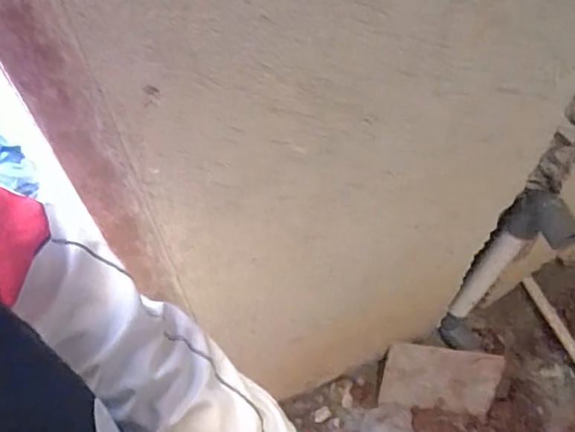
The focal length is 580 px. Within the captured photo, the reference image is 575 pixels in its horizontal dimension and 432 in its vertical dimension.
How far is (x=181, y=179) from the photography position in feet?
1.588

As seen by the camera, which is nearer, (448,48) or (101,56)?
(101,56)

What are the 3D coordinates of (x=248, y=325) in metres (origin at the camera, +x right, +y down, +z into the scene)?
(-0.054, 0.154, 0.809)

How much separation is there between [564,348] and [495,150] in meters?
0.823

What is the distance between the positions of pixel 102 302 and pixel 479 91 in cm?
41.6

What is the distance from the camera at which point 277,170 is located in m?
0.538

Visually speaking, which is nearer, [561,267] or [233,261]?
[233,261]

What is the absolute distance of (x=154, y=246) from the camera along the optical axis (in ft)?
1.792

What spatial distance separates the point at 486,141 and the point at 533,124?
6.4 cm

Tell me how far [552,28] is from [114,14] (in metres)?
0.405

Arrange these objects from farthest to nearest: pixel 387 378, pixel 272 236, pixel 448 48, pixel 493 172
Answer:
pixel 387 378, pixel 493 172, pixel 272 236, pixel 448 48

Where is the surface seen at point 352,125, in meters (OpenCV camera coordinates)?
(0.060, -0.083, 0.530)

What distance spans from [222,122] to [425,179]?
311 mm

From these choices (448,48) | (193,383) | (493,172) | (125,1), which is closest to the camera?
(125,1)

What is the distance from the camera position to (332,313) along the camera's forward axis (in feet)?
3.083

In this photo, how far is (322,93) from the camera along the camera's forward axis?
1.565ft

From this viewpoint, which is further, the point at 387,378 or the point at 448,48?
the point at 387,378

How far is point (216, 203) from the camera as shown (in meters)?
0.537

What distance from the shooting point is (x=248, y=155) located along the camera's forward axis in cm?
49.8

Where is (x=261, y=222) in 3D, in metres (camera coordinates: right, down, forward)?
(-0.027, 0.007, 0.602)

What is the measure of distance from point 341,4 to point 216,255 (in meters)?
0.301

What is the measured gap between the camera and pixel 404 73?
50.2cm

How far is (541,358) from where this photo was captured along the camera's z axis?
1.324 meters
